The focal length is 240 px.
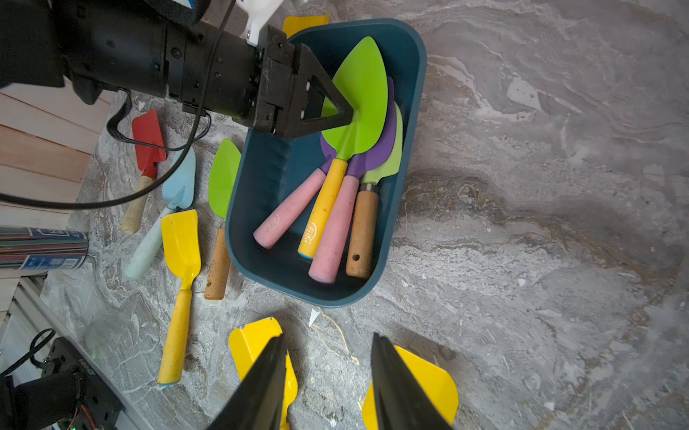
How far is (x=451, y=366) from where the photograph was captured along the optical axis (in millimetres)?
215

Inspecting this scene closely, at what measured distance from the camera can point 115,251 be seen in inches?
16.13

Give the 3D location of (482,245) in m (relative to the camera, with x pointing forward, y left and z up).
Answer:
(0.220, -0.139, -0.029)

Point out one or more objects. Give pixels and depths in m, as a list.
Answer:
- storage box (417, 92): 0.197 m
- yellow handle (327, 208): 0.245 m

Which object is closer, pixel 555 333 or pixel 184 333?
pixel 555 333

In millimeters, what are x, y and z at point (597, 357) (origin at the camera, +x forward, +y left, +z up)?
(182, -202, -103)

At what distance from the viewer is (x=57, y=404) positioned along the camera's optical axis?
0.335 meters

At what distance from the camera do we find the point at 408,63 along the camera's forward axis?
23.4cm

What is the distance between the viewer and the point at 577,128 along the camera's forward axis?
20.8cm

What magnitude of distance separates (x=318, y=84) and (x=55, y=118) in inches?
24.74

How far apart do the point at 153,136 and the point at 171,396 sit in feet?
1.211

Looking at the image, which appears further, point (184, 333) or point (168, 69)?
point (184, 333)

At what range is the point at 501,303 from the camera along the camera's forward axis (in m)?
0.208

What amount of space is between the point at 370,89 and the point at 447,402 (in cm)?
26.3

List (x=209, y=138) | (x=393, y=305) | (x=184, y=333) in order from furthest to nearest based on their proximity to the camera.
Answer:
(x=209, y=138)
(x=184, y=333)
(x=393, y=305)

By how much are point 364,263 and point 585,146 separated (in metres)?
0.211

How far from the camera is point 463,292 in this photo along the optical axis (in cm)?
22.0

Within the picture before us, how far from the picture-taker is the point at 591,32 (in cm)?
21.6
